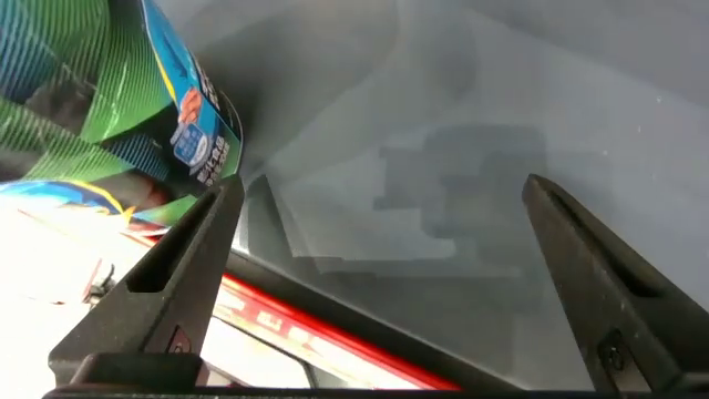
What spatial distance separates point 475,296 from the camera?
0.139 metres

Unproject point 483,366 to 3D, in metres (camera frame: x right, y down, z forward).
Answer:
(0.047, 0.061, 0.135)

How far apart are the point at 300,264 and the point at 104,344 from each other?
0.078 meters

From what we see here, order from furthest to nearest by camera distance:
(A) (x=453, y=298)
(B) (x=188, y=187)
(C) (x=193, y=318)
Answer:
(A) (x=453, y=298), (B) (x=188, y=187), (C) (x=193, y=318)

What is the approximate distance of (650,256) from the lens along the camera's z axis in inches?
5.71

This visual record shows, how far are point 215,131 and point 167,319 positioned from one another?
2.63 inches

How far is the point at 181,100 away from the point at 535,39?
0.152 metres

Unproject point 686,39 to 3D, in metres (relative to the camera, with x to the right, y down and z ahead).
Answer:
(0.150, -0.073, 0.168)

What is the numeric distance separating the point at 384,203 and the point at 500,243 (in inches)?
1.88

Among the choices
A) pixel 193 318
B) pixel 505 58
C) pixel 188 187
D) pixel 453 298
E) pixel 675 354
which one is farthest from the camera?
pixel 505 58

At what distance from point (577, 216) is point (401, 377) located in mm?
82

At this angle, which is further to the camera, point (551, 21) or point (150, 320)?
point (551, 21)

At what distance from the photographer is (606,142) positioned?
0.156 m

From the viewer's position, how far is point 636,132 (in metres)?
0.157

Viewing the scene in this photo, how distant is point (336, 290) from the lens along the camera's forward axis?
5.48 inches

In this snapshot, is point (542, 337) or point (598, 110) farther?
point (598, 110)

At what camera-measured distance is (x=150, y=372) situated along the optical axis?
61 mm

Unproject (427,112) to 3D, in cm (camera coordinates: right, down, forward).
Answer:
(3.0, -3.7, 15.5)

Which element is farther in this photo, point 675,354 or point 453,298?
point 453,298

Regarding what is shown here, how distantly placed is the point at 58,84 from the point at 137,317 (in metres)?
0.044

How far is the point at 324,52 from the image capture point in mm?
159

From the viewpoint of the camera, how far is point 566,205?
0.106 metres

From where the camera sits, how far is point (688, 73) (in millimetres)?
164
